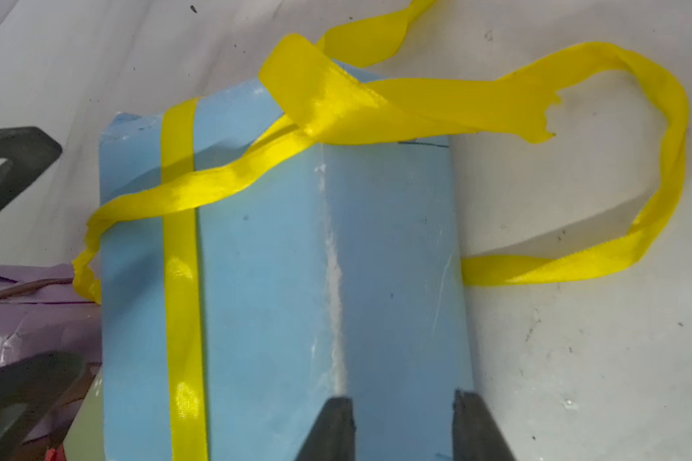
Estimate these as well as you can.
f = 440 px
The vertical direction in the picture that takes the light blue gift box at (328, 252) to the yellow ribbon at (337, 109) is up.
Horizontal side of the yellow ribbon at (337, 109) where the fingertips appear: right
